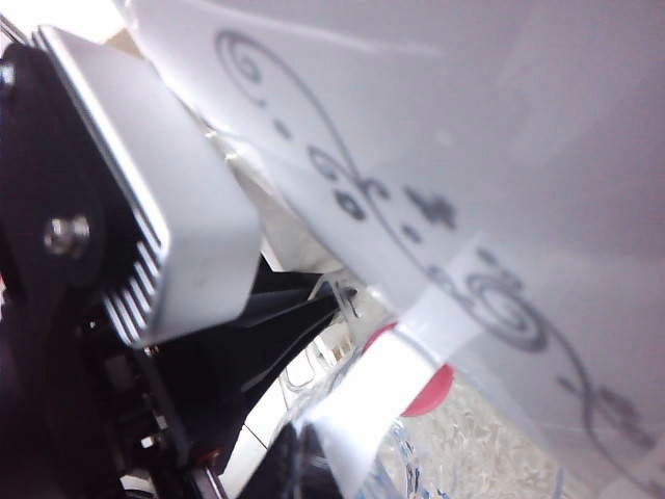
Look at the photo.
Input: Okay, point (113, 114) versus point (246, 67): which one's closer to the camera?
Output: point (246, 67)
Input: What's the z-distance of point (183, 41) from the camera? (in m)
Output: 0.074
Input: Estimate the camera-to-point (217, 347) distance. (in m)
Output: 0.141
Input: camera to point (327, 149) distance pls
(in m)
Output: 0.061
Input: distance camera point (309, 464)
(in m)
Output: 0.083
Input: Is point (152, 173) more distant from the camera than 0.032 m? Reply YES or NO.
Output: YES
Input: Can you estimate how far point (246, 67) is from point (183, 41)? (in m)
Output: 0.020
